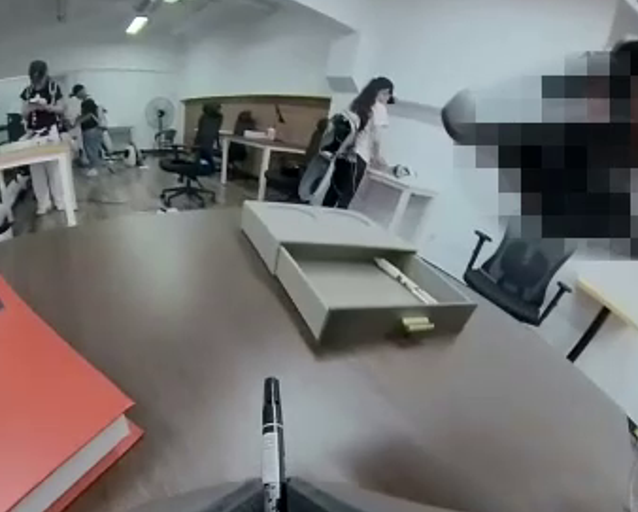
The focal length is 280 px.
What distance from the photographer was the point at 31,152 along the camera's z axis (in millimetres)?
1433

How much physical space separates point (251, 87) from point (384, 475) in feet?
16.979

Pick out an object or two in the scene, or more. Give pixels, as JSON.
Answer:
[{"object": "thin black pen", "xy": [270, 505]}]

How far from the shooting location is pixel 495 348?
1.132 ft

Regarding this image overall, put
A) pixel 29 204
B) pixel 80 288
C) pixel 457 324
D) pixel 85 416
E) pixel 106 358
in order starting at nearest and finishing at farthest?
pixel 85 416, pixel 106 358, pixel 80 288, pixel 457 324, pixel 29 204

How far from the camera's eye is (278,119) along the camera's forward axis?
4.181 metres

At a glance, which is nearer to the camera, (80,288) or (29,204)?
(80,288)

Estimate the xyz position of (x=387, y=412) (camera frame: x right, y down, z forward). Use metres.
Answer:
(0.059, 0.120, 0.202)

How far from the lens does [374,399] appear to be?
0.211 meters

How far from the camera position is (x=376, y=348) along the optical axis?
0.273m

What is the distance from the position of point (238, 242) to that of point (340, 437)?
12.84 inches

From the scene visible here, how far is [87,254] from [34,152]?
2.111 meters

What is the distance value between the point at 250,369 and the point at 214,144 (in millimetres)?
3353

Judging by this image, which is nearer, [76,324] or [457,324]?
[76,324]

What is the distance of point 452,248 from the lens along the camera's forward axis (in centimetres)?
274.7

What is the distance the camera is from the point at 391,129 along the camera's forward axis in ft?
9.924

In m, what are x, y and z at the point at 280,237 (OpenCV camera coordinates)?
(-0.047, -0.024, 0.359)

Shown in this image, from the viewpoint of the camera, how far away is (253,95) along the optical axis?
4380 millimetres
